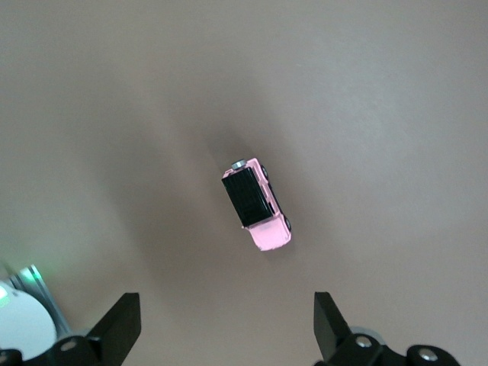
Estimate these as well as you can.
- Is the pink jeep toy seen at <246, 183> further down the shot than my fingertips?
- No
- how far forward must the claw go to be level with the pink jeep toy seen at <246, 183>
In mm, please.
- 206 mm
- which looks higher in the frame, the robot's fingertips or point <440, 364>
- The robot's fingertips
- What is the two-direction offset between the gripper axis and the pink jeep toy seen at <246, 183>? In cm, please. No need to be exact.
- Right by 1 cm; up by 5 cm
